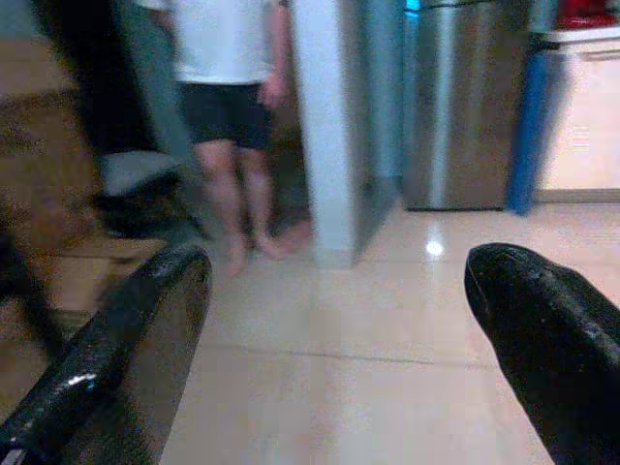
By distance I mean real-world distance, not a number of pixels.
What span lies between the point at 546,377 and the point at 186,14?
121.8 cm

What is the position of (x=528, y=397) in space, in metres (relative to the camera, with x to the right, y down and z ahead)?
(0.043, 0.034, 0.078)

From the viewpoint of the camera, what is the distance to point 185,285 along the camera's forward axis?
0.262 feet

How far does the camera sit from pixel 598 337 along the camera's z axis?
60 millimetres

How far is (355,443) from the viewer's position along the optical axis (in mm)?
832

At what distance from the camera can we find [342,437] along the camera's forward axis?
0.842 metres

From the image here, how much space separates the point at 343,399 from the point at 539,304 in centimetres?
91.6

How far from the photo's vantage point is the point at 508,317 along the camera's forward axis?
8.0 centimetres

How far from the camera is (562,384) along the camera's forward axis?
0.068m

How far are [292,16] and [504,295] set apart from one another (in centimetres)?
121.0

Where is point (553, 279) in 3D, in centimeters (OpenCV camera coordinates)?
(4.4, 0.9, 7.0)

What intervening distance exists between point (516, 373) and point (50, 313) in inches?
40.11

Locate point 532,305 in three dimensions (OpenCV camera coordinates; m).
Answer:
(0.041, 0.014, 0.072)

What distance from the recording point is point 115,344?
60 mm

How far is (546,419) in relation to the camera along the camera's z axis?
76mm

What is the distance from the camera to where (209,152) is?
3.871ft
